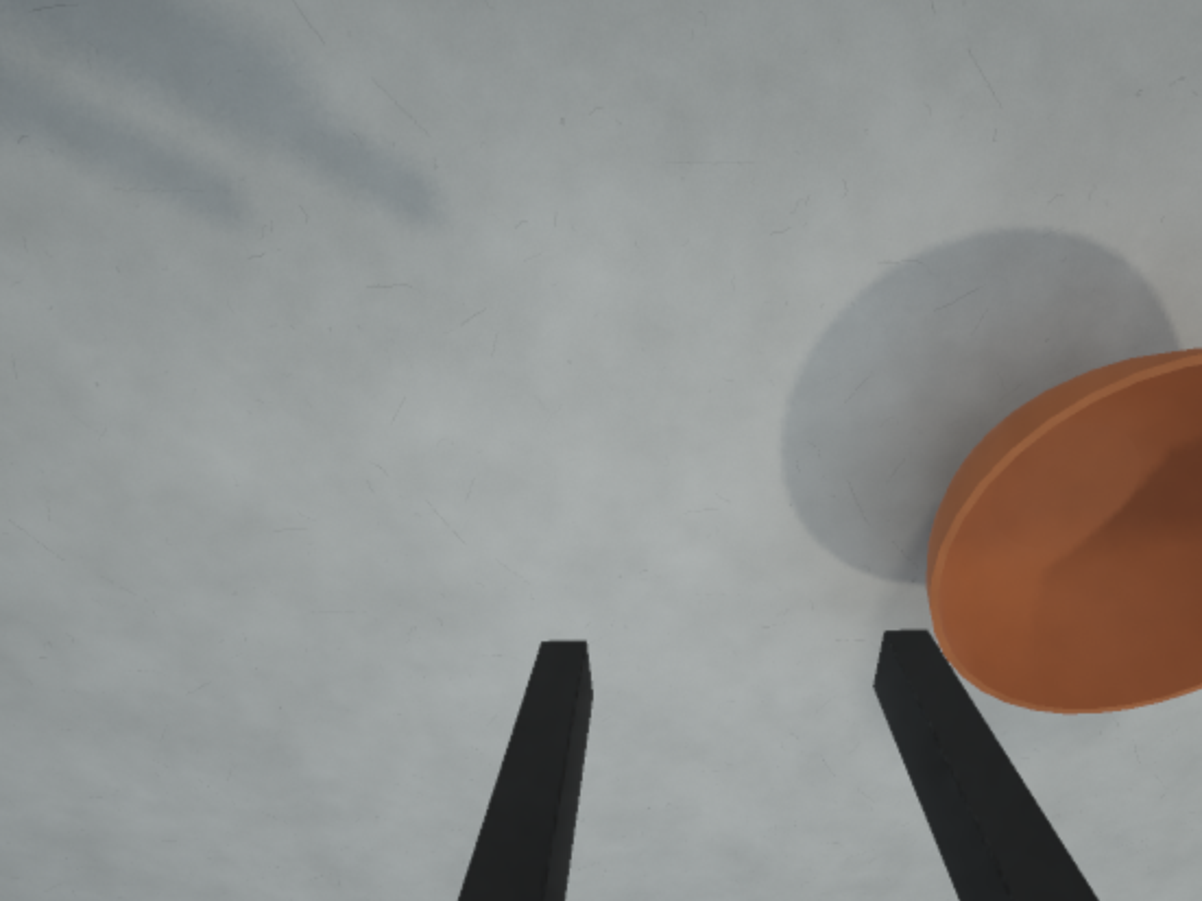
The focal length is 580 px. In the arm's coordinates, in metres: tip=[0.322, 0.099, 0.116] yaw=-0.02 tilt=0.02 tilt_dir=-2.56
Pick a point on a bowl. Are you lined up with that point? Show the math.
Bowl: at (1157, 526)
Spot straight below the gripper: (704, 388)
Gap right in the image ≈ 0.189 m
Gap up in the image ≈ -0.058 m
Image right, in the arm's axes = (cos(yaw), sin(yaw)) = (cos(-0.02), sin(-0.02)) = (1.000, -0.020)
Image up, in the arm's axes = (-sin(yaw), cos(yaw)) = (0.020, 1.000)
Move = gap right × image right + gap up × image up = 0.189 × (1.000, -0.020) + (-0.058) × (0.020, 1.000) = (0.188, -0.062) m
Goal = tip + move = (0.322, 0.099) + (0.188, -0.062) = (0.510, 0.037) m
Distance to move = √(0.188² + (-0.062)²) = 0.198 m
Lined up (within 0.02 m)? 0.198 ≥ 0.02, so no
